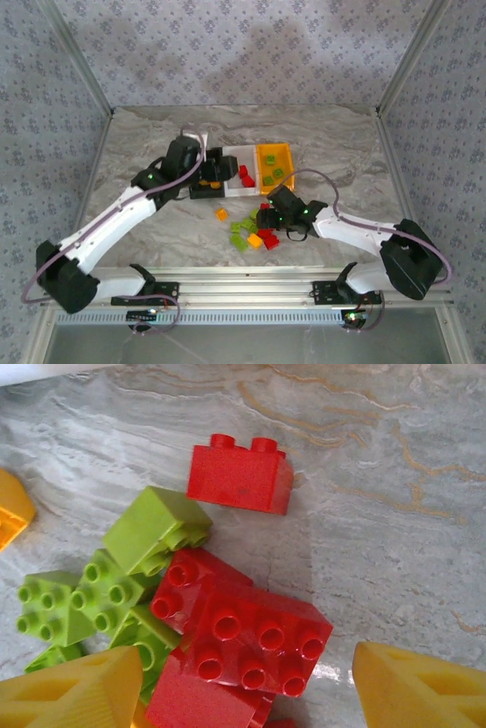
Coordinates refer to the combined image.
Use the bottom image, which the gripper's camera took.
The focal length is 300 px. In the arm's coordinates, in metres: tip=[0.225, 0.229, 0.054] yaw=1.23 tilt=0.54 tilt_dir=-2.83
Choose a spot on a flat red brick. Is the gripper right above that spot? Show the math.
Flat red brick: at (255, 640)
Spot straight below the gripper: (254, 650)
Gap right in the image ≈ 0.000 m
Gap up in the image ≈ 0.003 m
Image right, in the arm's axes = (cos(yaw), sin(yaw)) = (cos(1.23), sin(1.23)) = (0.334, 0.942)
Image up, in the arm's axes = (-sin(yaw), cos(yaw)) = (-0.942, 0.334)
Move = gap right × image right + gap up × image up = 0.000 × (0.334, 0.942) + 0.003 × (-0.942, 0.334) = (-0.003, 0.001) m
Goal = tip + move = (0.225, 0.229) + (-0.003, 0.001) = (0.222, 0.230) m
Distance to move = √((-0.003)² + 0.001²) = 0.003 m
Lined up (within 0.02 m)? 0.003 < 0.02, so yes
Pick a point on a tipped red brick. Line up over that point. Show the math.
Tipped red brick: at (241, 477)
Spot straight below the gripper: (254, 650)
Gap right in the image ≈ -0.003 m
Gap up in the image ≈ 0.058 m
Image right, in the arm's axes = (cos(yaw), sin(yaw)) = (cos(1.23), sin(1.23)) = (0.334, 0.942)
Image up, in the arm's axes = (-sin(yaw), cos(yaw)) = (-0.942, 0.334)
Move = gap right × image right + gap up × image up = -0.003 × (0.334, 0.942) + 0.058 × (-0.942, 0.334) = (-0.056, 0.017) m
Goal = tip + move = (0.225, 0.229) + (-0.056, 0.017) = (0.169, 0.246) m
Distance to move = √((-0.056)² + 0.017²) = 0.059 m
Lined up already (within 0.02 m)? 0.059 ≥ 0.02, so no
